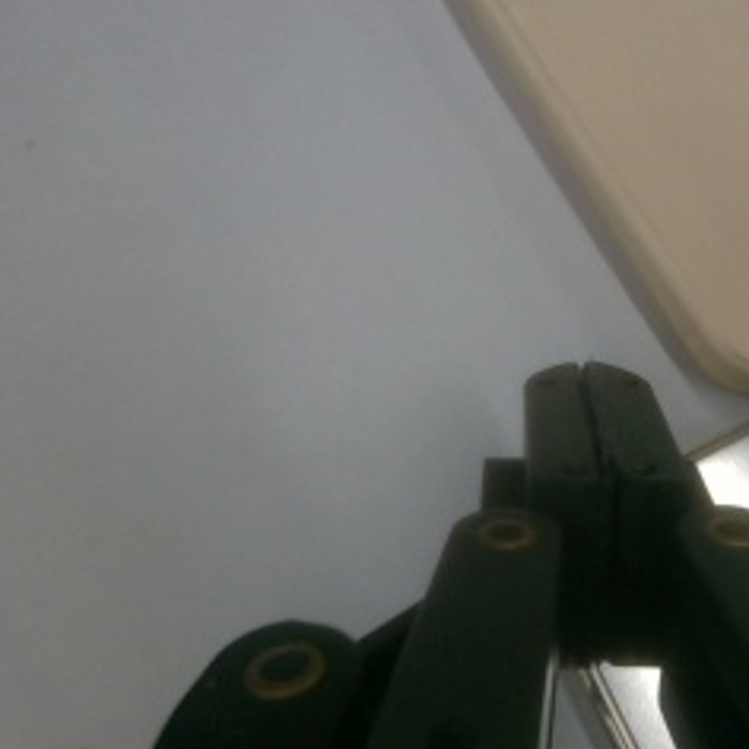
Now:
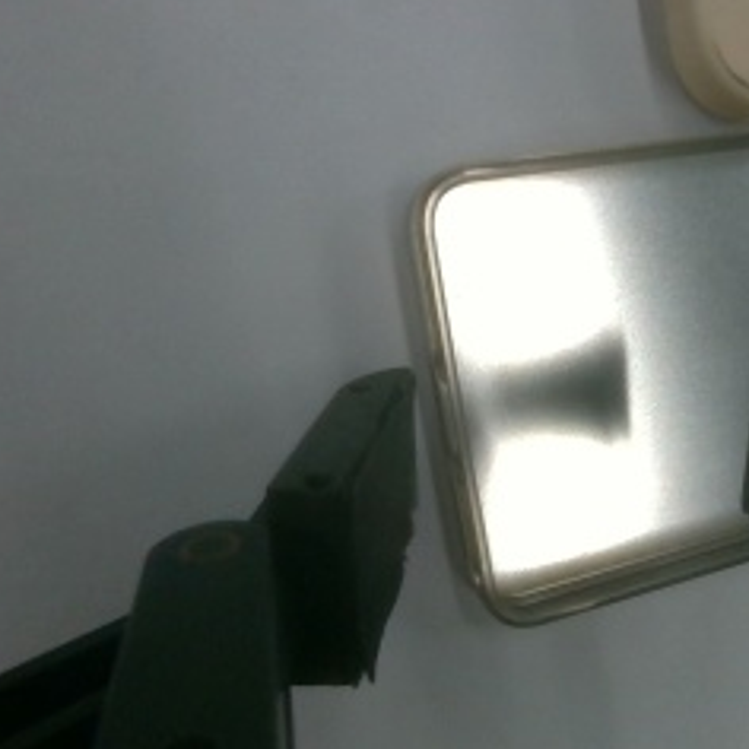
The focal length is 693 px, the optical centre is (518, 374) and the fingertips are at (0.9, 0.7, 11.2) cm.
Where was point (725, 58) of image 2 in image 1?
[743, 356]
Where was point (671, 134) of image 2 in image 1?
[731, 423]
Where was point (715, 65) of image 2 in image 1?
[738, 364]
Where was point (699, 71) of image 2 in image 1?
[729, 371]
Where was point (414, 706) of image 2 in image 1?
out of view
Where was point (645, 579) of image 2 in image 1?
out of view
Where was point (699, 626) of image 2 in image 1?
out of view
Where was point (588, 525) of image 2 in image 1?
out of view
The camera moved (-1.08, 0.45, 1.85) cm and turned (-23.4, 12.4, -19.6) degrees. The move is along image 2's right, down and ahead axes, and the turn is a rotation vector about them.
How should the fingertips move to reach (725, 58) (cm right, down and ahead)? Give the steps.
Same point in image 1: (743, 356)
Lens distortion: small
Corrected for the turn = (743, 356) rotated by (23.4, -12.4, 19.6) degrees = (640, 123)
Shift in x = 640 − 725 = -85 px
Pixels from centre = 640 − 518 = 122 px
Depth = (focal length × move right − pixels from centre × move ahead) / shift = (693 × (-1.08) − 122 × 1.85) / (-85) = (-748.44 − 225.7) / (-85) = -974.14 / (-85) = 11.5 cm
Right of the camera = (x − centre x) × depth / focal length = (725 − 518) × 11.5 / 693 = 3.4 cm
Down from the camera = (y − centre y) × depth / focal length = (58 − 374) × 11.5 / 693 = -5.2 cm
From the fingertips = (right, down, depth) − fingertips = (3.4, -5.2, 11.5) − (0.9, 0.7, 11.2) = (2.5, -5.9, 0.3) cm
If I closed now, would that point be between the fingertips? no
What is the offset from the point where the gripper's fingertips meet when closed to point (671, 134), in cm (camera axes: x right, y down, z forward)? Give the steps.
Same point in image 1: (731, 423)
Lens distortion: small
Corrected for the turn = (731, 423) rotated by (23.4, -12.4, 19.6) degrees = (601, 184)
Shift in x = 601 − 671 = -70 px
Pixels from centre = 601 − 518 = 83 px
Depth = (focal length × move right − pixels from centre × move ahead) / shift = (693 × (-1.08) − 83 × 1.85) / (-70) = (-748.44 − 153.55) / (-70) = -901.99 / (-70) = 12.9 cm
Right of the camera = (x − centre x) × depth / focal length = (671 − 518) × 12.9 / 693 = 2.8 cm
Down from the camera = (y − centre y) × depth / focal length = (134 − 374) × 12.9 / 693 = -4.5 cm
From the fingertips = (right, down, depth) − fingertips = (2.8, -4.5, 12.9) − (0.9, 0.7, 11.2) = (1.9, -5.2, 1.7) cm
If I closed now, would that point be between the fingertips? no
